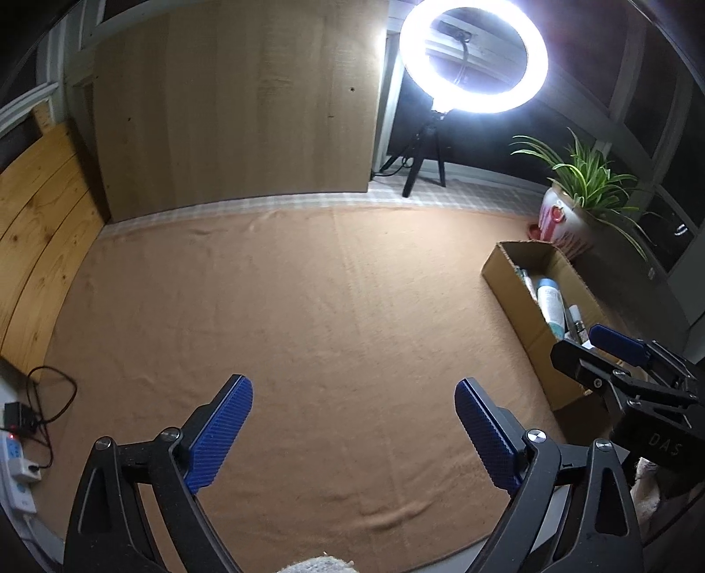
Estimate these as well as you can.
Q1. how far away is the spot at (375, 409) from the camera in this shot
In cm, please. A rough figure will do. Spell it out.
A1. twenty-six centimetres

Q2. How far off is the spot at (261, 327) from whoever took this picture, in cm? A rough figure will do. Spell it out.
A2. thirty centimetres

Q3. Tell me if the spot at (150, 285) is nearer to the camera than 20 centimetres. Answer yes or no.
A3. no

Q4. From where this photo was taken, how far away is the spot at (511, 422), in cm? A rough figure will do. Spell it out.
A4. eight centimetres

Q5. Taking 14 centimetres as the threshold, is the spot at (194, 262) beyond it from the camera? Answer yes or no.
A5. yes

